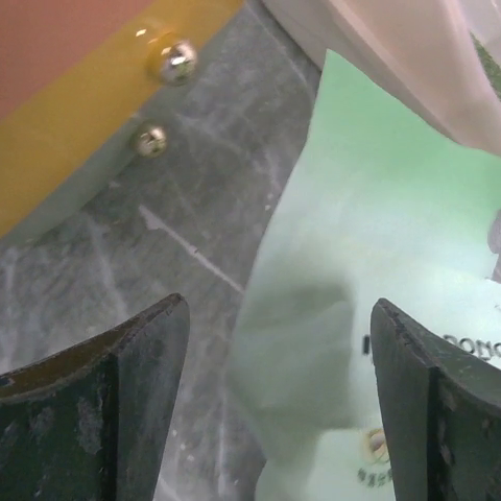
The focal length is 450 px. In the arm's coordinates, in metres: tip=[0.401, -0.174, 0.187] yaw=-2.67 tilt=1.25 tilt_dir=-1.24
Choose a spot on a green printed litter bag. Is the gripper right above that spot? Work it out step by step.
Green printed litter bag: pixel (395, 195)
Spot straight below the gripper: (261, 315)
Gap right in the image ≈ 0.042 m
Gap up in the image ≈ 0.045 m
Image right, in the arm's axes = (cos(yaw), sin(yaw)) = (cos(-2.67), sin(-2.67)) = (-0.891, -0.454)
Image up, in the arm's axes = (-sin(yaw), cos(yaw)) = (0.454, -0.891)
Move = gap right * image right + gap up * image up = 0.042 * (-0.891, -0.454) + 0.045 * (0.454, -0.891) = (-0.017, -0.059) m
New position = tip + move = (0.401, -0.174) + (-0.017, -0.059) = (0.384, -0.233) m
Length of the move = sqrt((-0.017)^2 + (-0.059)^2) = 0.061 m
Lined up (within 0.02 m)? 0.061 >= 0.02, so no
